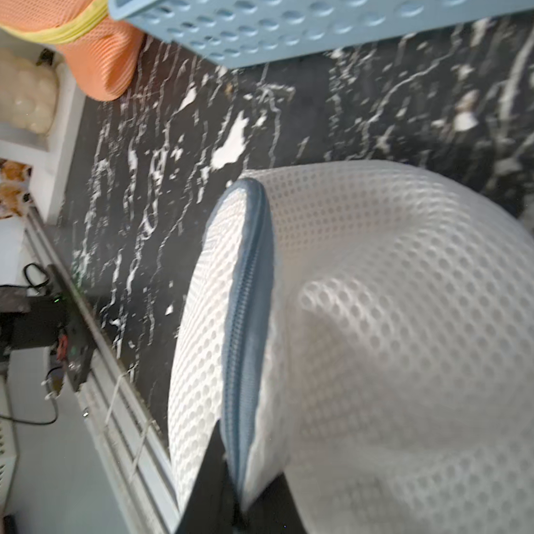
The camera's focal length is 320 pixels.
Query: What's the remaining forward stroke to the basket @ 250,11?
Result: 11.5cm
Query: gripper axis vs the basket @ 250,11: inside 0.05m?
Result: no
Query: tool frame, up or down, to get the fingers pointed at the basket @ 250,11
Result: up
